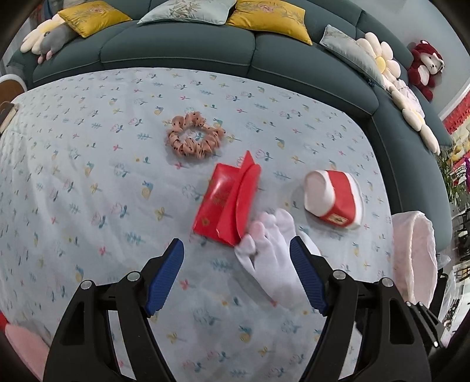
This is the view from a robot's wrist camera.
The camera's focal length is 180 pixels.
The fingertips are 5.9 centimeters off the tabletop.
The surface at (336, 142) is 0.0 centimeters above the tabletop.
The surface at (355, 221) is 2.8 centimeters above the tabletop.
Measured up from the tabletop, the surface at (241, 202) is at 3.0 centimeters.
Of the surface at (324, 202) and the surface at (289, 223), the surface at (324, 202) is higher.
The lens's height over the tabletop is 19.0 centimeters.
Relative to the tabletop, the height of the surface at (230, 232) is 2.2 centimeters.
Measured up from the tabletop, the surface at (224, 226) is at 2.8 centimeters.
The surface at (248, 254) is 1.6 centimeters above the tabletop.
